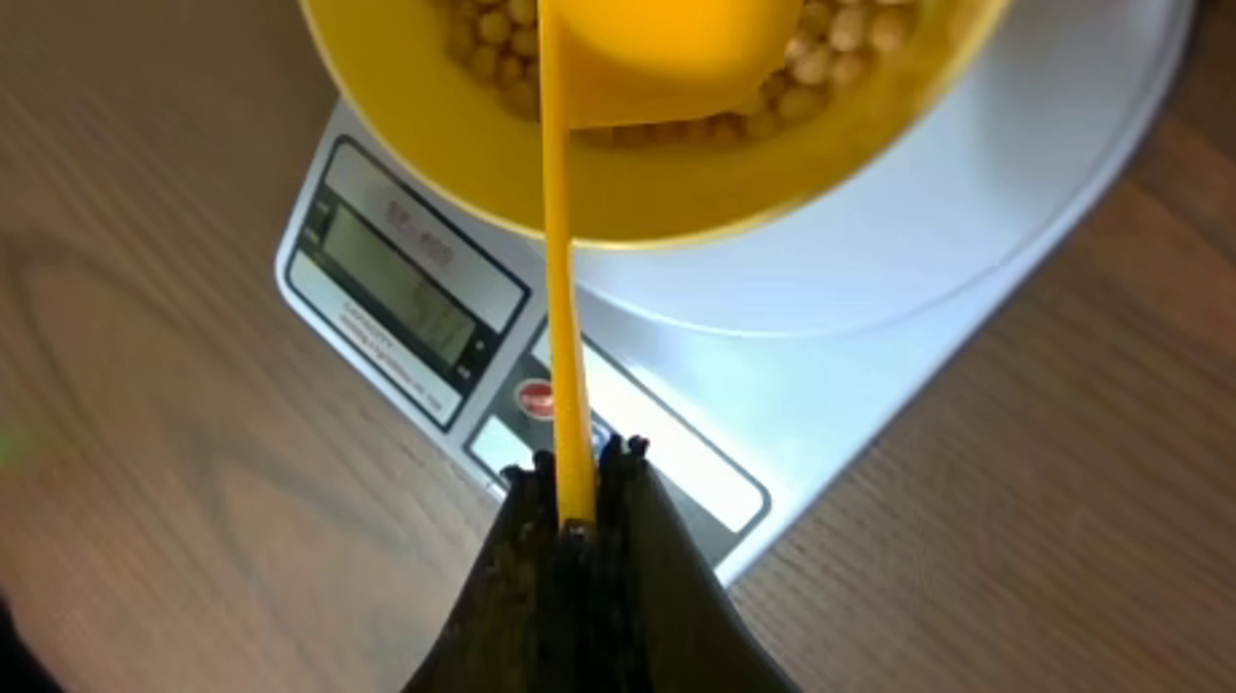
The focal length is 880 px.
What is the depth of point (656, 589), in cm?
6.7
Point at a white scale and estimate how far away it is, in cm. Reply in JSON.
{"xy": [769, 337], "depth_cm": 17.5}
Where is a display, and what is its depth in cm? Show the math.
Position in the image: (358, 248)
Edge pixels: (330, 224), (463, 345)
Apparent size = √((463 − 330)² + (345 − 224)²) = 180 px
Actual size ≈ 5.1 cm
Distance = focal length × actual size ÷ apparent size = 880 × 5.1 ÷ 180 = 24.9 cm
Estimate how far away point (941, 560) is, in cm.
20.2
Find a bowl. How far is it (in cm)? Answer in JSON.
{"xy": [673, 194], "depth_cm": 13.5}
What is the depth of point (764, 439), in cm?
19.3
